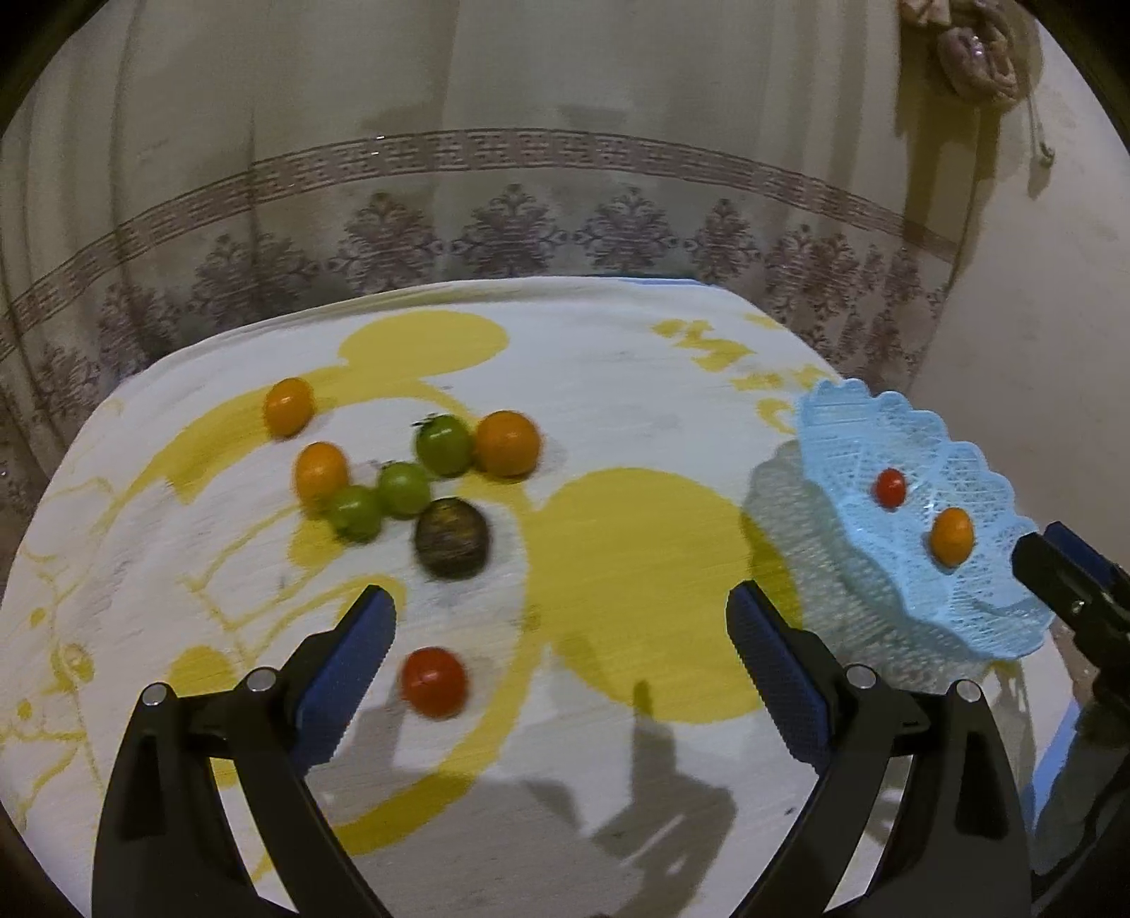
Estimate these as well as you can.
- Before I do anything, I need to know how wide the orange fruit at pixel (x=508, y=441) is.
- Around 3.7 centimetres.
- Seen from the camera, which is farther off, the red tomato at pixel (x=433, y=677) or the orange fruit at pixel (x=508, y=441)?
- The orange fruit.
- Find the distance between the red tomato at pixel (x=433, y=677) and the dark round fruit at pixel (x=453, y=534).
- Around 6.9 centimetres.
